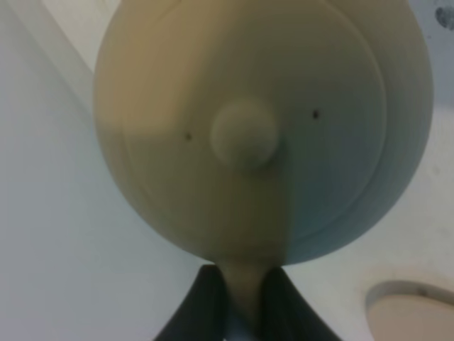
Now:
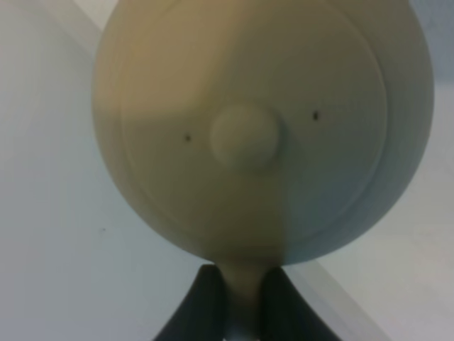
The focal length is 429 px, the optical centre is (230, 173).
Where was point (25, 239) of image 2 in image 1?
out of view
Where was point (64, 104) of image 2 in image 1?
out of view
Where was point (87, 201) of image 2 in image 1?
out of view
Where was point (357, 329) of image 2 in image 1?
hidden
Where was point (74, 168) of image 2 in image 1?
out of view
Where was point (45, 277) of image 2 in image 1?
out of view
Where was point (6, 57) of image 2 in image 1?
out of view
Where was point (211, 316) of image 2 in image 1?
on the gripper
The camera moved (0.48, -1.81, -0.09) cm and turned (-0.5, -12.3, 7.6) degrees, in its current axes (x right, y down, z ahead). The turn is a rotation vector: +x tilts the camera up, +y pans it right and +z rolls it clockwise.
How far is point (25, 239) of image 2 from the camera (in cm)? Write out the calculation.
Match in image 1: out of view, so can't triangulate
Estimated depth ≈ 34.7 cm
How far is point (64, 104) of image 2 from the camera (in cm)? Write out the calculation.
Match in image 1: out of view, so can't triangulate
Estimated depth ≈ 35.4 cm
